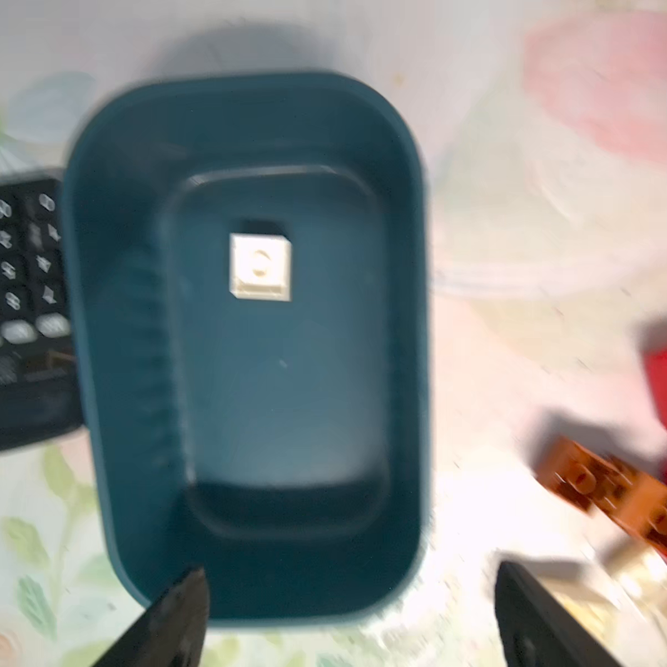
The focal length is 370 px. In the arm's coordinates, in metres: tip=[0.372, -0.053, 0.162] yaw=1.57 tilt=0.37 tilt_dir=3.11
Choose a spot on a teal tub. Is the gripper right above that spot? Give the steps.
Teal tub: at (108, 299)
Where the gripper would land: (349, 415)
Error right in the image ≈ -0.121 m
Error up in the image ≈ 0.069 m
Image right, in the arm's axes = (cos(yaw), sin(yaw)) = (cos(1.57), sin(1.57)) = (0.001, 1.000)
Image up, in the arm's axes = (-sin(yaw), cos(yaw)) = (-1.000, 0.001)
Move = error right × image right + error up × image up = -0.121 × (0.001, 1.000) + 0.069 × (-1.000, 0.001) = (-0.069, -0.121) m
New position = tip + move = (0.372, -0.053) + (-0.069, -0.121) = (0.303, -0.174) m
Distance to move = √((-0.069)² + (-0.121)²) = 0.139 m
Lined up (within 0.02 m)? 0.139 ≥ 0.02, so no
